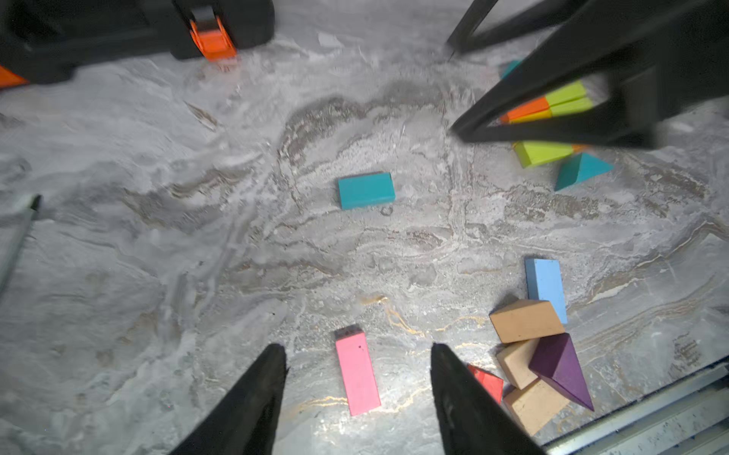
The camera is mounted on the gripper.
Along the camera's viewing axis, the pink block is 23.5 centimeters out.
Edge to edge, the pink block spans 2.9 centimeters.
